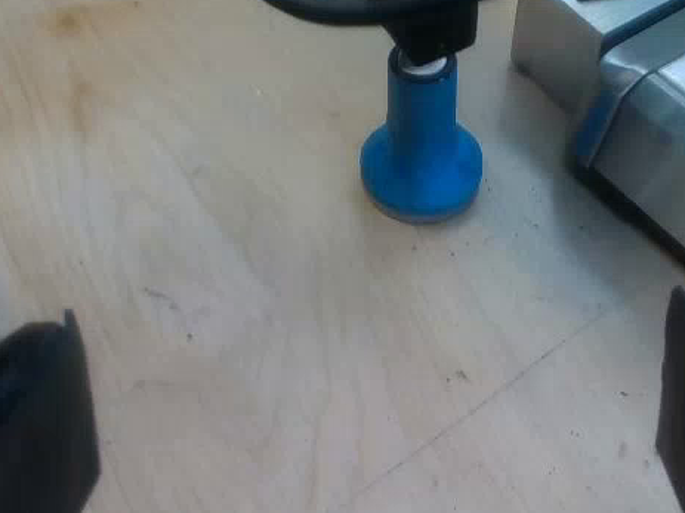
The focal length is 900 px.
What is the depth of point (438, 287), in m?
0.346
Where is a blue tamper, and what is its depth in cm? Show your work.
Pixel: (420, 163)
Endpoints: (372, 136), (471, 136)
Span in pixels = 471 - 372 = 99 px
Physical span ≈ 4.1 cm
Depth = focal length · physical span / span in pixels = 900 · 4.1 / 99 = 37.3 cm
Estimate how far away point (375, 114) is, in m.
0.404
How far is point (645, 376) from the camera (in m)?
0.322
